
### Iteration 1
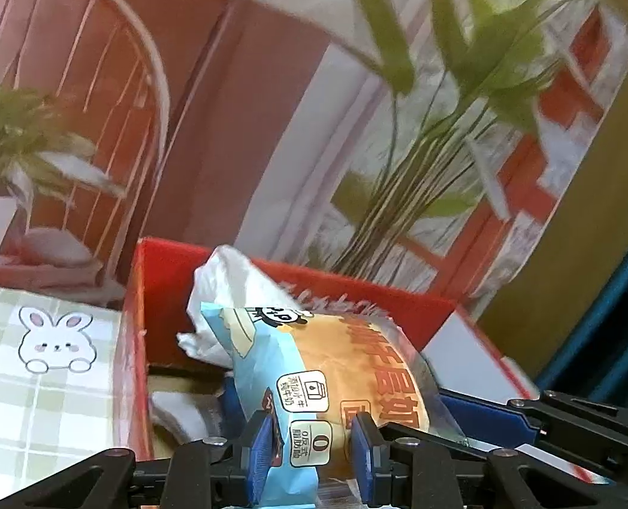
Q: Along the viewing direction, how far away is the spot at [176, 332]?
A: roughly 32.0 cm
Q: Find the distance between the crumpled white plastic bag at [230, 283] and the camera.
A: roughly 28.3 cm
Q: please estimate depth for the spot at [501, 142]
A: roughly 50.0 cm

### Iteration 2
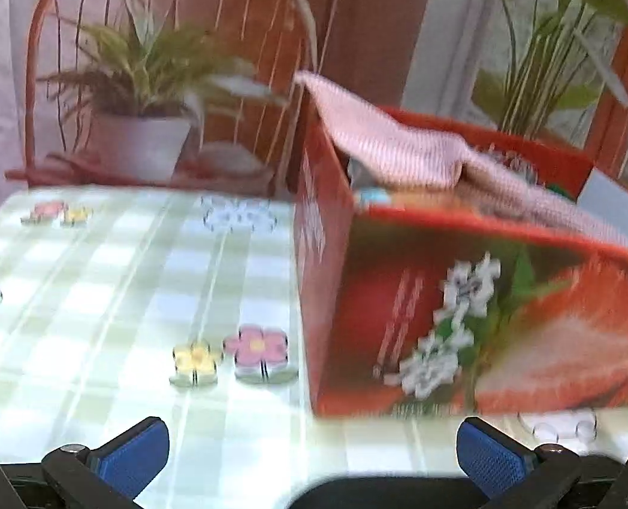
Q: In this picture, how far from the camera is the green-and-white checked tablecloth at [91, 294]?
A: roughly 30.0 cm

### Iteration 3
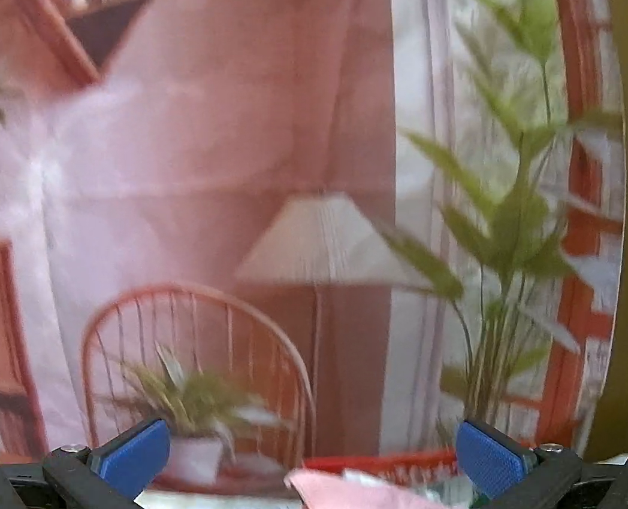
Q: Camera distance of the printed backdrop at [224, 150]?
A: roughly 58.0 cm
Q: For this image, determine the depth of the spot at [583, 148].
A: roughly 55.3 cm
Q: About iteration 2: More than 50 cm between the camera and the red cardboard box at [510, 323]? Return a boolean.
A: false
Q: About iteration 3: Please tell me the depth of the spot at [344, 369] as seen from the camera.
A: roughly 62.1 cm
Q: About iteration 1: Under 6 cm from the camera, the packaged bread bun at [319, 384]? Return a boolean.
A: false
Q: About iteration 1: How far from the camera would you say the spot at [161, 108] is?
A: roughly 38.7 cm
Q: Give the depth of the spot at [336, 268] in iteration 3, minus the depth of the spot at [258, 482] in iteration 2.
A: 40.0 cm
